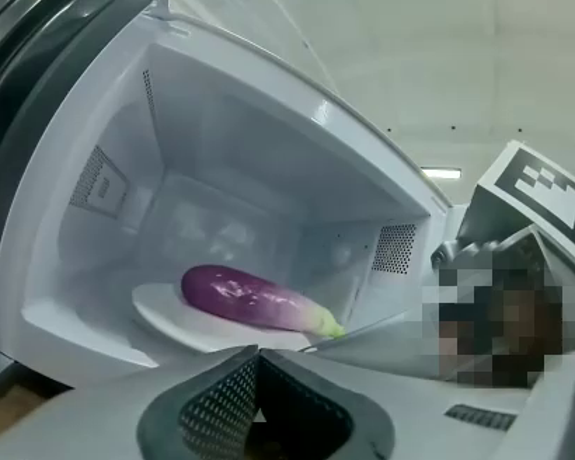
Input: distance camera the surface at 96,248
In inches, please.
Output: About 6.8 inches.
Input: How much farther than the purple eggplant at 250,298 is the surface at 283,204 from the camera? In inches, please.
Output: About 7.0 inches.
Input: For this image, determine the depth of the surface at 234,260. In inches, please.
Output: About 14.7 inches.
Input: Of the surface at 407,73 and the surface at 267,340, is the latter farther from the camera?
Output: Nope.
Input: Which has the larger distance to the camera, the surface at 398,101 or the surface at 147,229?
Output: The surface at 398,101.
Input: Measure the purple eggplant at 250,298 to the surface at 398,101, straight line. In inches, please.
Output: About 143.1 inches.
